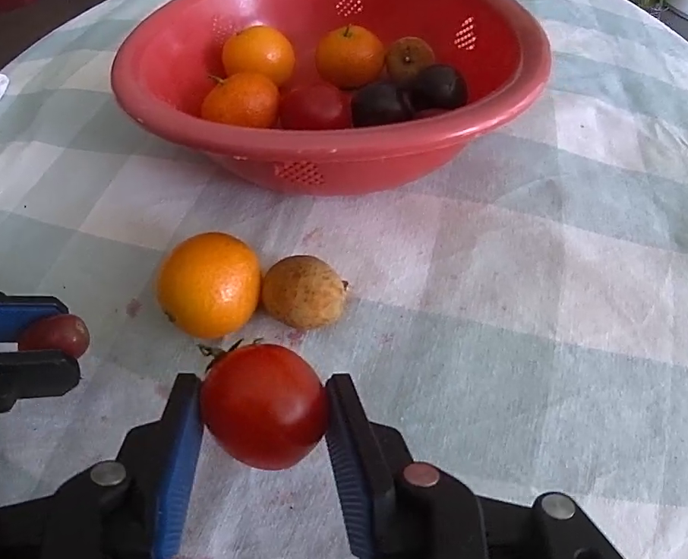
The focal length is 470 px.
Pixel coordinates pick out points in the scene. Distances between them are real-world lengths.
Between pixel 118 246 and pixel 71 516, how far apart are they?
0.502 feet

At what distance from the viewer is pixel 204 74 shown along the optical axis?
23.0 centimetres

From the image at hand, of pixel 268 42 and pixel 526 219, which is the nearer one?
pixel 526 219

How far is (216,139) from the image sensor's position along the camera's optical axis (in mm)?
134

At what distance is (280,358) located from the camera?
0.11 metres

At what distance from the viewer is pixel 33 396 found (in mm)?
121

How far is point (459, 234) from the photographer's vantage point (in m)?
0.18

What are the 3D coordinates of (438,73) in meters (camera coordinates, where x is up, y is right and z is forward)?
(0.099, 0.049, 0.208)

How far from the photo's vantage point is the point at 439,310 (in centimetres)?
16.8

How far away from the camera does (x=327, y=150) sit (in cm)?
12.9

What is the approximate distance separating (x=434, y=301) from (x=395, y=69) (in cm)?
13.2

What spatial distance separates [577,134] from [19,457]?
0.30m

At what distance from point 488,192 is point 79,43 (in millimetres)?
346

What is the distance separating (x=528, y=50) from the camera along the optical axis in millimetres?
168

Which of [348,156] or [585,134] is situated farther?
[585,134]

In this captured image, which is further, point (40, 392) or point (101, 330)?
point (101, 330)

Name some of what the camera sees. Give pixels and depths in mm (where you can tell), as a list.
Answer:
- smaller speckled tan fruit (302, 290): 150 mm
- round table (601, 274): 171 mm
- round red tomato (263, 405): 103 mm
- red perforated basin (327, 167)

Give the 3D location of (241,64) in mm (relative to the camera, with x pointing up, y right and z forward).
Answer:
(113, -50, 221)
